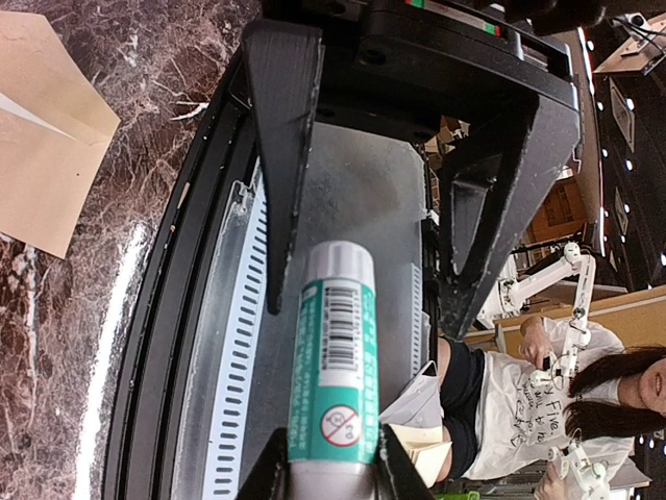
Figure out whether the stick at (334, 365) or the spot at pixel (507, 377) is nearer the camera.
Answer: the stick at (334, 365)
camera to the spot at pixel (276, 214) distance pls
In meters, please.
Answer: approx. 0.094 meters
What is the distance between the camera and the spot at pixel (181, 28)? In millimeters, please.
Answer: approx. 332 millimeters
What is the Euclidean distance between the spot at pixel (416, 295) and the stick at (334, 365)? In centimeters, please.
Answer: approx. 58.8 centimeters
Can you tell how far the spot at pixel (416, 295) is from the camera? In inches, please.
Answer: approx. 25.5 inches
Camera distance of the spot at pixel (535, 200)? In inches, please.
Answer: approx. 3.7 inches
